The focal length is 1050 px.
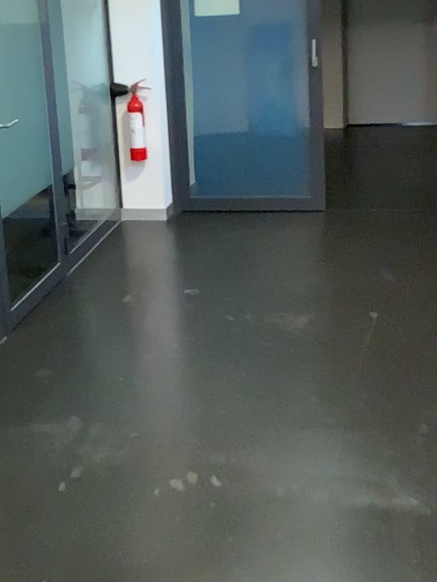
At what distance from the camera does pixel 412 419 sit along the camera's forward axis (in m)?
3.95

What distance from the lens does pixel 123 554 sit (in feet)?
10.3

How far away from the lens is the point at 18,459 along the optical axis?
377cm

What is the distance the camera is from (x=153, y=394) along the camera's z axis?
426 centimetres

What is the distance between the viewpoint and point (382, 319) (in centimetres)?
493

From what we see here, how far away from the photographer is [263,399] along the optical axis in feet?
13.7

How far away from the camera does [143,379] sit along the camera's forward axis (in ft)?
14.4

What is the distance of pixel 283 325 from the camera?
16.2 feet
